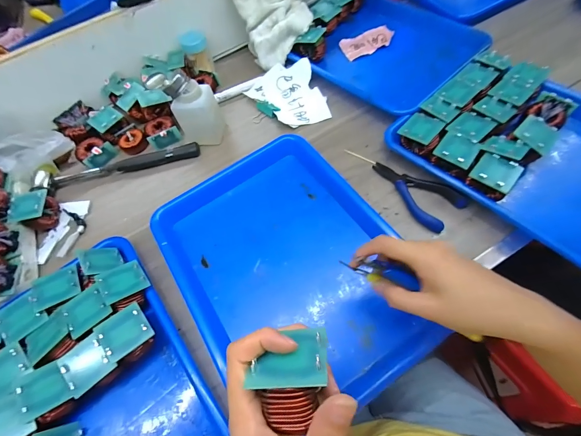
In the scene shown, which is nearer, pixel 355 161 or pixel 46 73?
pixel 355 161

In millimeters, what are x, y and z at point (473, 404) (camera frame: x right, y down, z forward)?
(253, 258, 403)

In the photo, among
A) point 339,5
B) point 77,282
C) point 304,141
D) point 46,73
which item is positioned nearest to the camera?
point 77,282

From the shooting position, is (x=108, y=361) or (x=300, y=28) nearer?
(x=108, y=361)

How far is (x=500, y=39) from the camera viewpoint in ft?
2.019

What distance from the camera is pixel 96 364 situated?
0.983ft

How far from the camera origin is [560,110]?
402mm

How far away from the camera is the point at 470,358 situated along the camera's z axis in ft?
1.790

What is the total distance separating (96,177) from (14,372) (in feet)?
0.949

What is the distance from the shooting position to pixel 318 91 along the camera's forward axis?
0.510m

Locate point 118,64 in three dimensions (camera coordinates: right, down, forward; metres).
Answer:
(-0.310, -0.277, 0.524)

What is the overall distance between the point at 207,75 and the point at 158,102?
109 millimetres

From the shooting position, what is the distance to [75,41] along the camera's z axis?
474mm

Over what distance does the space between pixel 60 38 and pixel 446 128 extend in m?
0.608

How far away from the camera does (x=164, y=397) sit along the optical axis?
323 mm

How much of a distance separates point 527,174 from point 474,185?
0.097 meters

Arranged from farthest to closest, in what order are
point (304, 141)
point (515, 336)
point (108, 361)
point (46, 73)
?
point (46, 73)
point (304, 141)
point (108, 361)
point (515, 336)

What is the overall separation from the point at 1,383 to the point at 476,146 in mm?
604

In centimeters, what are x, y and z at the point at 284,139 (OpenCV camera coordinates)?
(-0.9, -11.8, 43.5)

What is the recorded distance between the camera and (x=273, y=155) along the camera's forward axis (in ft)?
1.416

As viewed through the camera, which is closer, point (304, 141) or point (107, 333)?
point (107, 333)

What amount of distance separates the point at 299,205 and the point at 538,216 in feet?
1.004

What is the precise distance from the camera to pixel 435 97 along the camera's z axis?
42.4 centimetres
